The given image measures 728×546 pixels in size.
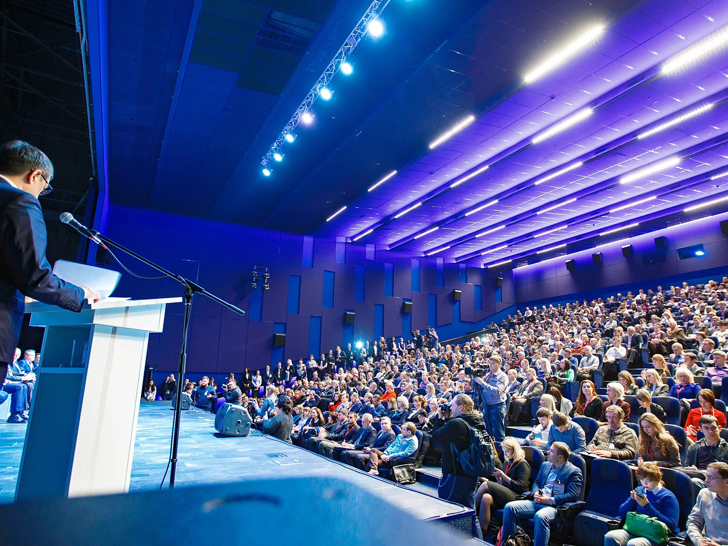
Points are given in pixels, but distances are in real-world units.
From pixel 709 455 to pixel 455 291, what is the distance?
15.7m

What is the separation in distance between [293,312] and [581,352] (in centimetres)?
989

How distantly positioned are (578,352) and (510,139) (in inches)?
185

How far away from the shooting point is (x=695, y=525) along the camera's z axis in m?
2.88

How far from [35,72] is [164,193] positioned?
17.4 ft

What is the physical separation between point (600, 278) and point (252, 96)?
14852 millimetres

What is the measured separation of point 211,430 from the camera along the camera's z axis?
25.6 ft

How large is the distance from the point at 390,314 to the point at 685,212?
10.6 m

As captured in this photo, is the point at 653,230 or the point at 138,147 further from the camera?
the point at 653,230

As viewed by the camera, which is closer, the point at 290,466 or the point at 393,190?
the point at 290,466

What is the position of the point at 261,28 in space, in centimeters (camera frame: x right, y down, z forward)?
(-151, -364, 693)

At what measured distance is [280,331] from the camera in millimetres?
15600

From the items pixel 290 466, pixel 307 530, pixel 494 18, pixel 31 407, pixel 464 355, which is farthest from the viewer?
pixel 464 355

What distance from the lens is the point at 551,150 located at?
9.81m

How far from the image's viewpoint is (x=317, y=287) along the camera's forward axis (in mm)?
16524

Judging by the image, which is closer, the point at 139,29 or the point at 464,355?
the point at 139,29

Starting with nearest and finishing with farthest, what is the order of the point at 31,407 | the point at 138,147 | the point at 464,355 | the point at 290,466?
1. the point at 31,407
2. the point at 290,466
3. the point at 138,147
4. the point at 464,355

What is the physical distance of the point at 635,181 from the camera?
439 inches

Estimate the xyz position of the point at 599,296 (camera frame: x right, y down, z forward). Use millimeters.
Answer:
(9311, 940, 17185)

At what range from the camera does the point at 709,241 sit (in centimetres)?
1399

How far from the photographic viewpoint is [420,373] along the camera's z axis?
11.5 metres

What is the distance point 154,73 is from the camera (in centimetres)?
815

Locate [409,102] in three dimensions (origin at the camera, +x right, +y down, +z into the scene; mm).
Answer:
(859, -3145, 8317)
